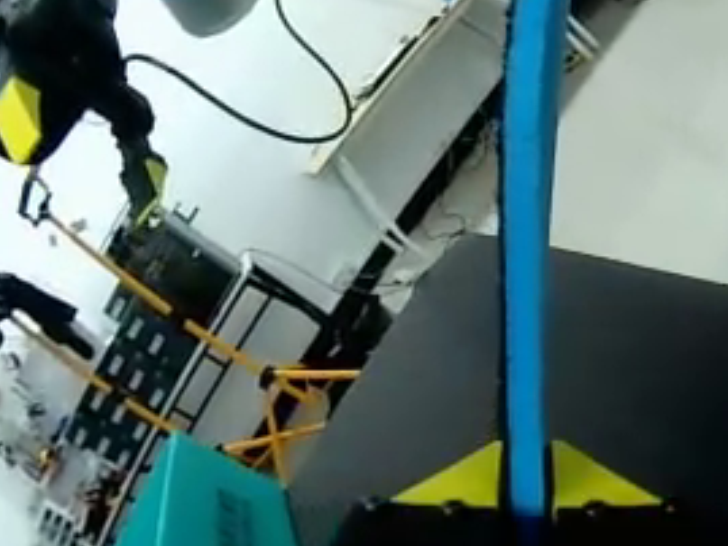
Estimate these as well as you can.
Please compute the straight-line distance between the insole at (529, 258) and the spot at pixel (117, 474). [meters] Round it. Tell me briefly. About 3.2 m apart.
How much distance separates the camera from the spot at pixel (326, 339) in meters? Round it. Tell me briefly. The camera is 3.2 m from the spot at pixel (326, 339).
Is the insole at (529, 258) farther from the camera than the spot at pixel (117, 474), or is it the other way around? Tell me briefly. It would be the spot at pixel (117, 474).
Need the farther of the spot at pixel (77, 298) and the spot at pixel (621, 55) from the camera. Tell me briefly. The farther one is the spot at pixel (77, 298).
Pick the nearer of the spot at pixel (699, 171) and the spot at pixel (677, 477). Tell me briefly. The nearer one is the spot at pixel (677, 477).
how far is it the spot at pixel (136, 182) to the spot at pixel (77, 298)
[meters] Round it. Tell me briefly. ~2.8 m
Is the gap between the camera and the spot at pixel (136, 182) smaller than 0.15 m? (yes/no) no
